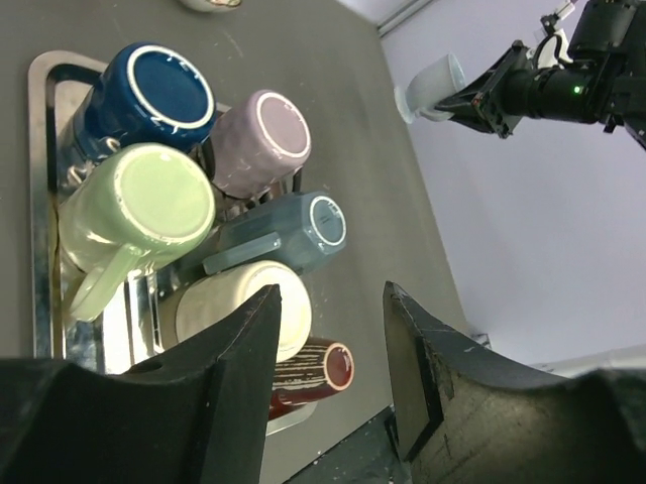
[request] Seen from the wrist camera, if the gripper carried a box over to the pale mug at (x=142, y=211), which way would the gripper move, left or right?
[reply] left
[request] If each half of the frame held a separate inventory, which half's inventory, right or left, would contain the tray at (x=133, y=330)?
[reply] left
[request] Sweeping sideways from the photo's centre, which direction gets you to the tray at (x=133, y=330) before you hit the edge, right or left?
[reply] left
